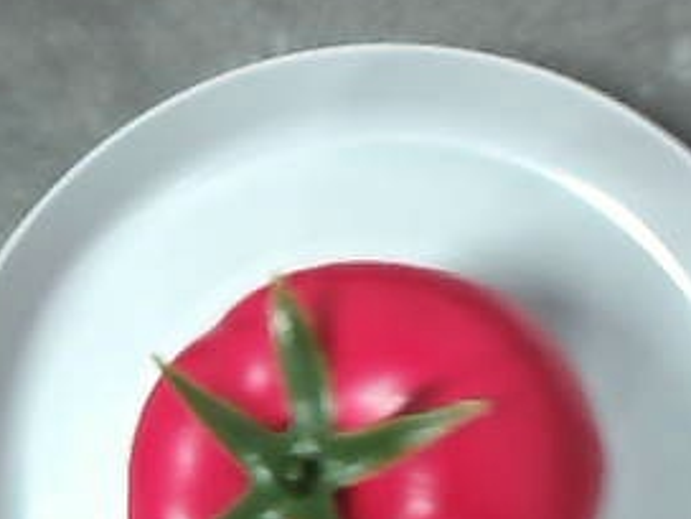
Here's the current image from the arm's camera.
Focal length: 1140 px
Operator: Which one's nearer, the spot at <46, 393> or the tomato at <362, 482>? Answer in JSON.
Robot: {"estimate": "tomato at <362, 482>"}
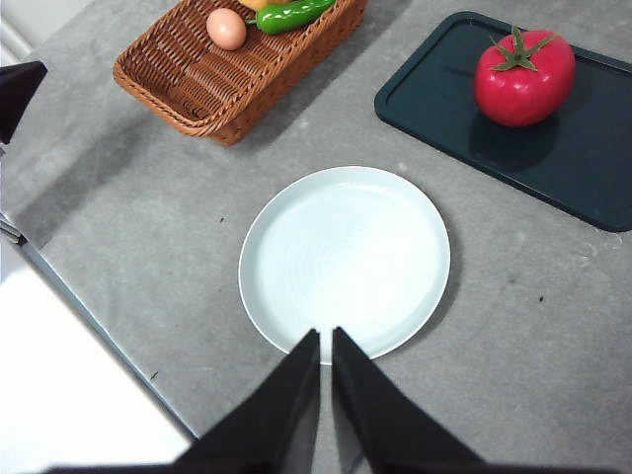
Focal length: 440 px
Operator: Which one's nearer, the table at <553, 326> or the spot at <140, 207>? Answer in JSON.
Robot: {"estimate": "table at <553, 326>"}
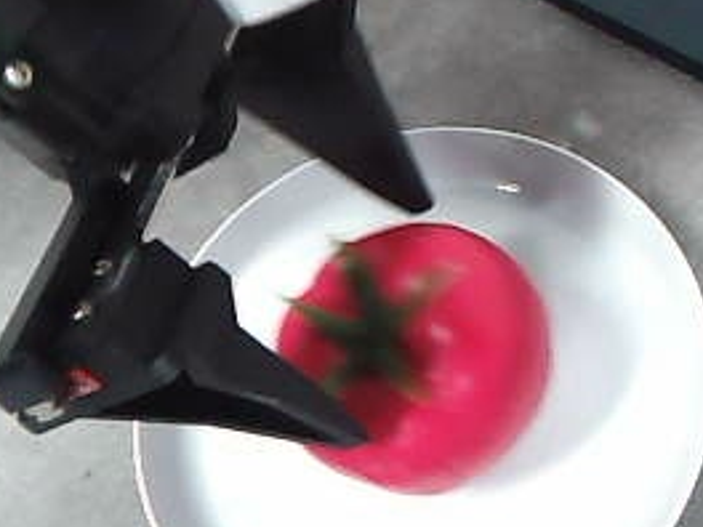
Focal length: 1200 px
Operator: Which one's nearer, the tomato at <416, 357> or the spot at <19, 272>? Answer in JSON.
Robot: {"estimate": "tomato at <416, 357>"}
